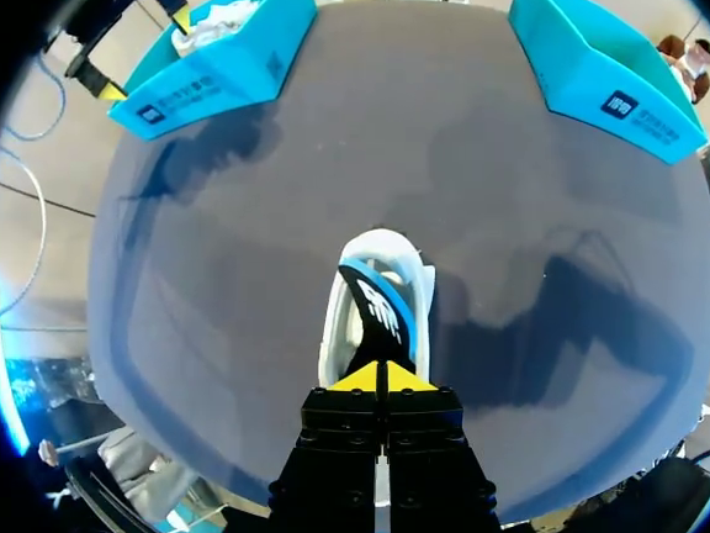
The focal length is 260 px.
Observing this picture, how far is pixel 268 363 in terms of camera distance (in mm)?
284

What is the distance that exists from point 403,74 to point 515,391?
1.445 feet

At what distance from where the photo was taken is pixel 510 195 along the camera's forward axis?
252mm

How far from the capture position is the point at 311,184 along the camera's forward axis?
29.7 centimetres

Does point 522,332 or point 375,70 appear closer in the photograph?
point 522,332

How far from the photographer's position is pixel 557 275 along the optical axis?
0.232 m

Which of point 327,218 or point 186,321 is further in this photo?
point 186,321

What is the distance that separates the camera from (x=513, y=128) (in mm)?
258

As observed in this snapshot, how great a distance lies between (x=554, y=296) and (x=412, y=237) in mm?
181

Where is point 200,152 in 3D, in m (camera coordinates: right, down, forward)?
(-0.261, -0.186, 0.345)

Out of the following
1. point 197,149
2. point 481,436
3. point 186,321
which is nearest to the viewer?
point 481,436

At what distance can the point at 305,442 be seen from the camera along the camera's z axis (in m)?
0.064

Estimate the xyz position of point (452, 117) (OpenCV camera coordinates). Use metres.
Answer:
(0.119, -0.190, 0.274)

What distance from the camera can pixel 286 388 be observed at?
27.7cm

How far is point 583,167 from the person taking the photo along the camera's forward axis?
9.15 inches

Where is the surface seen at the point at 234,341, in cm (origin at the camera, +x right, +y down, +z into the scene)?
(-15.4, 9.3, 29.6)

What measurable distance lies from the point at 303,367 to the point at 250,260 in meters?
0.140

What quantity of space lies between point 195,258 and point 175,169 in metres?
0.184

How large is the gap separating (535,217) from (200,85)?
0.498m

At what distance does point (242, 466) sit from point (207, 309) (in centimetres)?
24.5

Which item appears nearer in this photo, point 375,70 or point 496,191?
point 496,191

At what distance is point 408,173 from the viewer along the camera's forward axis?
0.906 feet

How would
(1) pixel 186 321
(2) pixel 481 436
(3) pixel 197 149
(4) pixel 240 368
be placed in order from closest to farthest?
1. (2) pixel 481 436
2. (4) pixel 240 368
3. (1) pixel 186 321
4. (3) pixel 197 149
